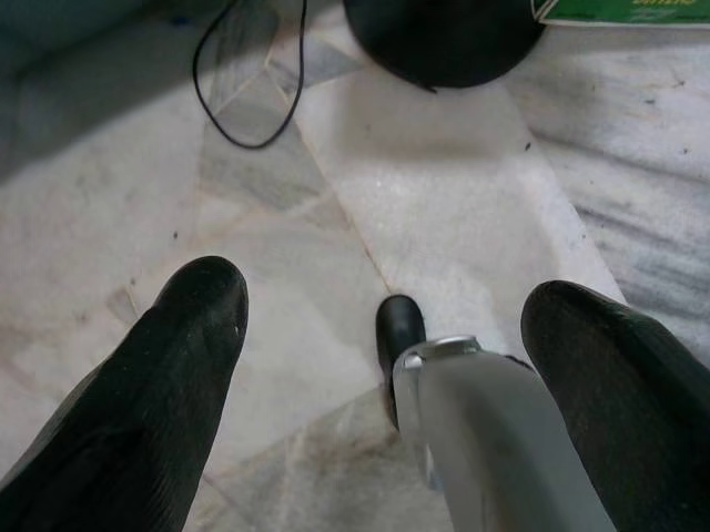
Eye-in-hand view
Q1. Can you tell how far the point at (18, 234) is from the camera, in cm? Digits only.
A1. 65.4

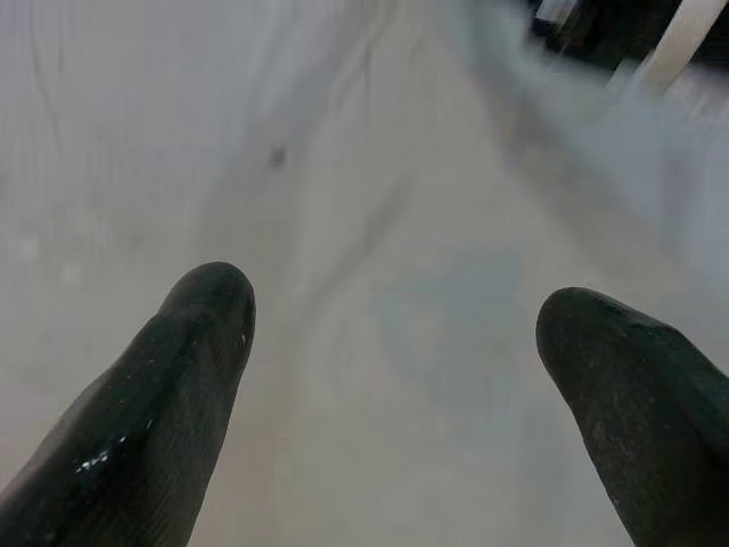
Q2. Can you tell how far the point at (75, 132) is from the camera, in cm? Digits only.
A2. 24.0

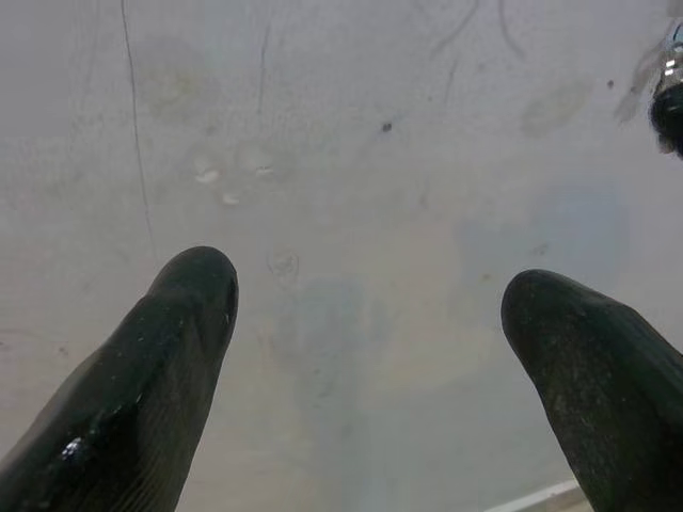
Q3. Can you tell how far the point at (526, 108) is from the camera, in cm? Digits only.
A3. 43.3

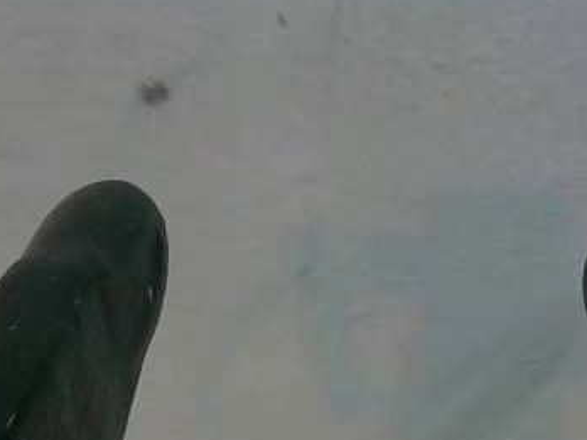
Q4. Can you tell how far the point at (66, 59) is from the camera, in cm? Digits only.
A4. 20.2

